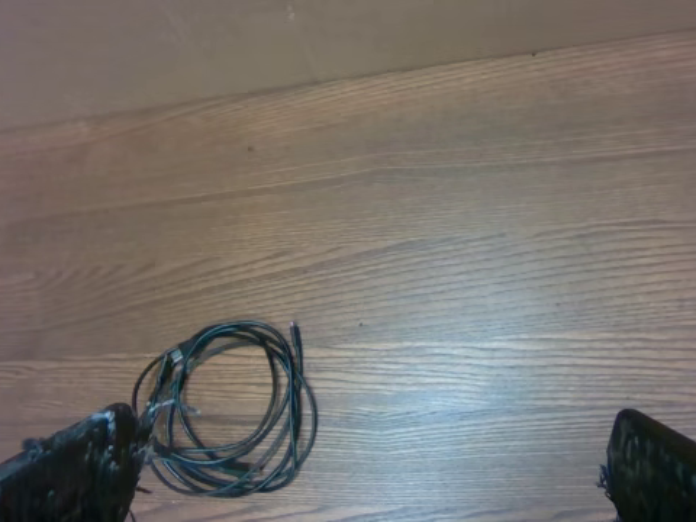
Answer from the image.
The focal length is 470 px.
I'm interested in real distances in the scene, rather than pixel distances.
1. how far is it point 602,138 to point 0,80
Approx. 82.8cm
2. Point 651,22 — depth?
Approx. 55.0cm
3. From the camera, how far is point 677,363?
Approx. 43.7cm
4. Tell me how far into the scene point 522,221 sits, measured from the camera.
Approx. 52.8cm
